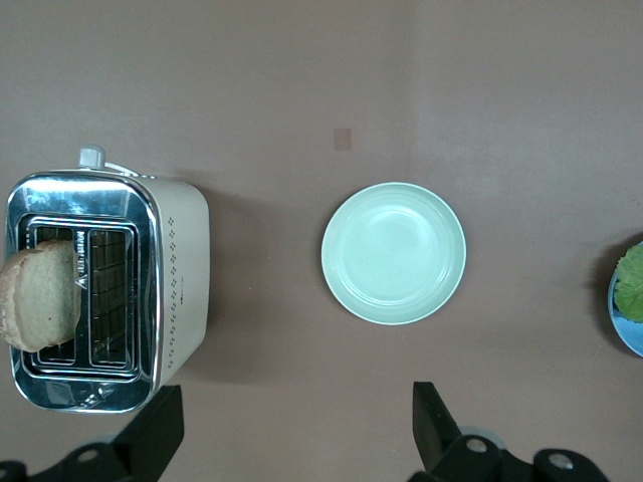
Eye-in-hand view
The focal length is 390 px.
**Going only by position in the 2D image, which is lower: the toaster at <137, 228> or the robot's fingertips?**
The robot's fingertips are lower in the 2D image.

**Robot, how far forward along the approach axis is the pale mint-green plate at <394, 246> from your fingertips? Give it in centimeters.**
39.0 cm more.

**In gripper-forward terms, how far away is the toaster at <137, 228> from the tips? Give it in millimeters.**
About 215 mm, forward only.

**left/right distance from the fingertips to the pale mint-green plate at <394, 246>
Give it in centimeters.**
10.8 cm right to line up with the pale mint-green plate at <394, 246>.

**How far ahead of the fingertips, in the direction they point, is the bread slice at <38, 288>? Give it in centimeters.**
That'd be 19.8 cm.

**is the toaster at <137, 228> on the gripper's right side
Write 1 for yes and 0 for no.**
0

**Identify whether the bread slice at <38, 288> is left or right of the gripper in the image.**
Going by the photo, left.

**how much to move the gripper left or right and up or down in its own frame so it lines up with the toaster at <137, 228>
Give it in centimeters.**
To center the toaster at <137, 228> on the tool axis, the gripper moves 17.1 cm left and 6.0 cm up.

